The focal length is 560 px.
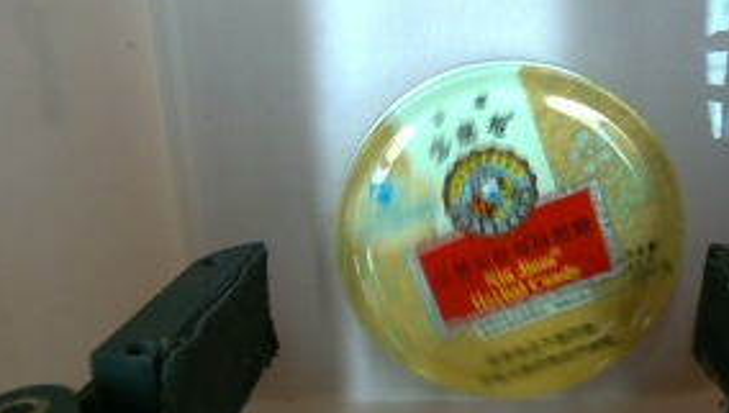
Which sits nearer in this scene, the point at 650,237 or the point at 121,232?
the point at 650,237

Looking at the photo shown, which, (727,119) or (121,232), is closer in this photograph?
(727,119)

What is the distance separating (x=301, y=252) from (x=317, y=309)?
0.015 meters

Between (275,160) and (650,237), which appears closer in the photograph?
(650,237)

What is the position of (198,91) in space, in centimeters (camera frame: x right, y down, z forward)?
(-3.8, -2.7, 13.7)

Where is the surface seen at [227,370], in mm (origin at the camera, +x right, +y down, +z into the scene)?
(-19, 23, 79)

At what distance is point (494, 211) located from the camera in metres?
0.109

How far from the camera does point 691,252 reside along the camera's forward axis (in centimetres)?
12.6

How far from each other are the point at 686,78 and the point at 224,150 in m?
0.108

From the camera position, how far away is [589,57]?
0.400 ft

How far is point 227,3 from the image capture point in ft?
0.435

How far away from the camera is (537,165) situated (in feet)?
0.349

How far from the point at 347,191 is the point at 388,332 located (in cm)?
3.1

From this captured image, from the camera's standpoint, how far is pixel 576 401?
0.449 ft

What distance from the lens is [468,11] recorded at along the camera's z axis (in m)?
0.124

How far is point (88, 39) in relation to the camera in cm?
13.7

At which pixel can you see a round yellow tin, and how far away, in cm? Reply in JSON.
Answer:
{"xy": [509, 227], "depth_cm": 10.9}

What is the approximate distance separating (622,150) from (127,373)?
0.298ft
